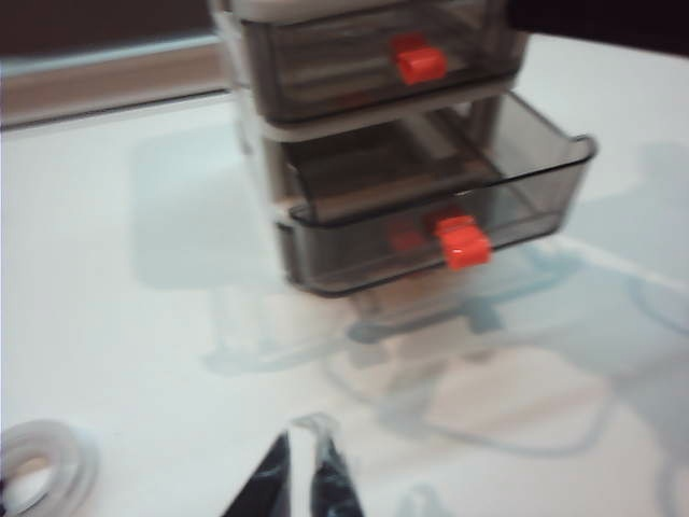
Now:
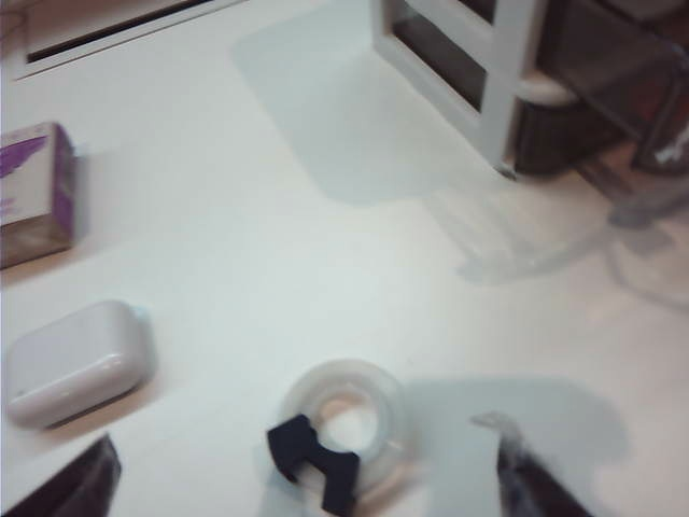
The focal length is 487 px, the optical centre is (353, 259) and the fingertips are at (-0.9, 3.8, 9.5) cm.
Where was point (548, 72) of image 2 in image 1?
[293, 201]
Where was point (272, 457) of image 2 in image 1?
out of view
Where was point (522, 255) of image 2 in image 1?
[264, 352]
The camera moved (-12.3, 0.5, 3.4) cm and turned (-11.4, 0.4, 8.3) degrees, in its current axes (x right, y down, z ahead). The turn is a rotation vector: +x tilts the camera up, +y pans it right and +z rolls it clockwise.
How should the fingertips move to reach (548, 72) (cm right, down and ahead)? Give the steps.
Match in image 1: (293, 201)
Lens distortion: small
Without the rotation = (293, 201) rotated by (11.4, -0.4, -8.3) degrees = (272, 109)
Parallax in x = 272 − 548 = -276 px
Pixels from centre = 272 − 353 = -81 px
Depth = (focal length × move right − pixels from centre × move ahead) ÷ parallax = (487 × (-12.3) − (-81) × 3.4) ÷ (-276) = (-5990.1 − (-275.4)) ÷ (-276) = -5714.7 ÷ (-276) = 20.7 cm
Right of the camera = (x − centre x) × depth ÷ focal length = (548 − 353) × 20.7 ÷ 487 = 8.3 cm
Down from the camera = (y − centre y) × depth ÷ focal length = (72 − 259) × 20.7 ÷ 487 = -7.9 cm
Offset = (right, down, depth) − fingertips = (8.3, -7.9, 20.7) − (-0.9, 3.8, 9.5) = (9.2, -11.7, 11.2) cm
Would closing now pinch that exact spot? no
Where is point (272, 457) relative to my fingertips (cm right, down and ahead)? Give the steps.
Match in image 1: out of view, so can't triangulate
Depth ≈ 17.3 cm
Right of the camera = (x − centre x) × depth ÷ focal length = (272 − 353) × 17.3 ÷ 487 = -2.9 cm
Down from the camera = (y − centre y) × depth ÷ focal length = (457 − 259) × 17.3 ÷ 487 = 7.0 cm
Offset = (right, down, depth) − fingertips = (-2.9, 7.0, 17.3) − (-0.9, 3.8, 9.5) = (-2.0, 3.2, 7.8) cm
Would closing now pinch that exact spot? no
